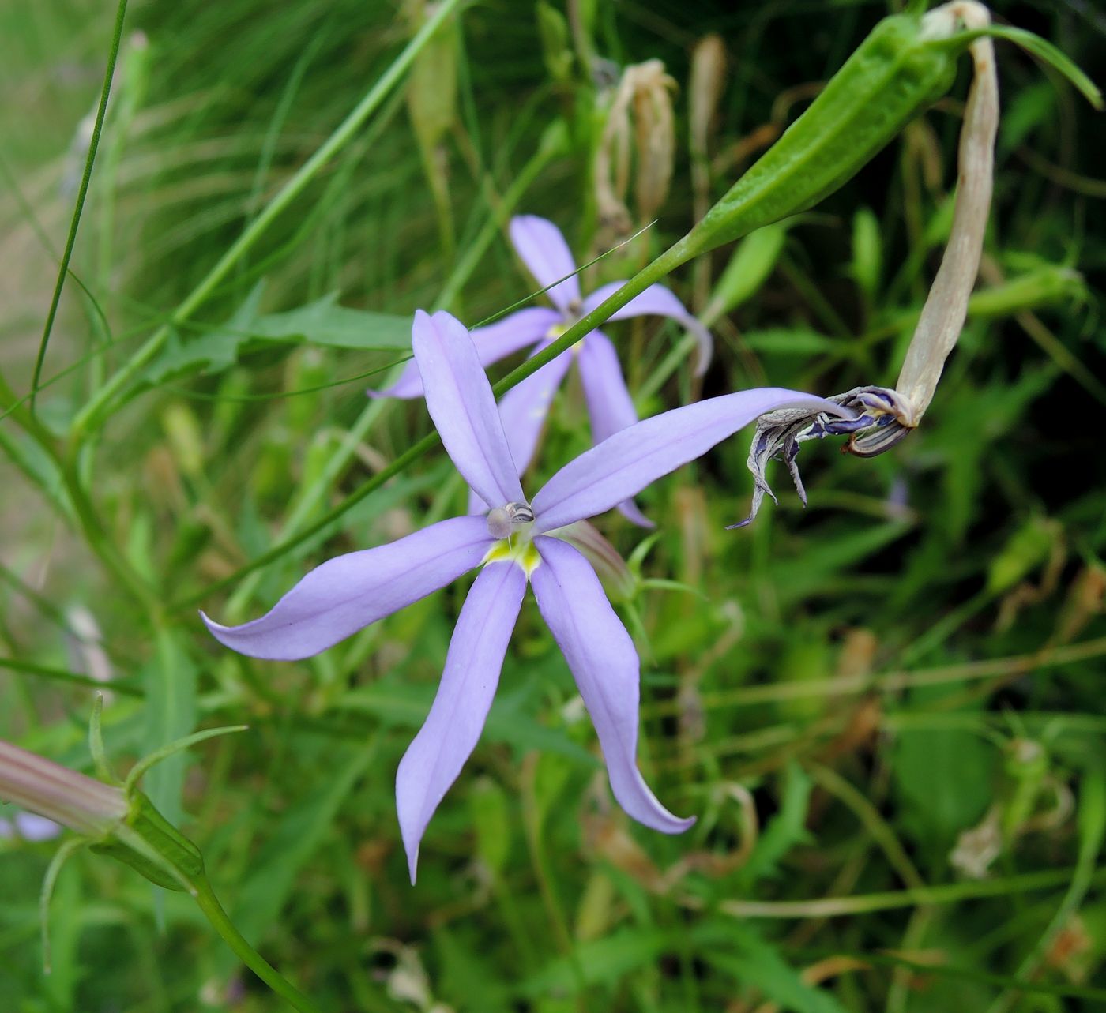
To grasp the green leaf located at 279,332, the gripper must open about 0.6 cm.
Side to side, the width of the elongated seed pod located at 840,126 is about 0.5 cm.
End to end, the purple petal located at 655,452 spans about 2.0 cm.
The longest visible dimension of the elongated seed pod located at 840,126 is 2.2 cm.
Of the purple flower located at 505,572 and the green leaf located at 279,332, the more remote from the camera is the green leaf.
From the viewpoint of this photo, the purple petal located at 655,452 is 10.4 cm away.
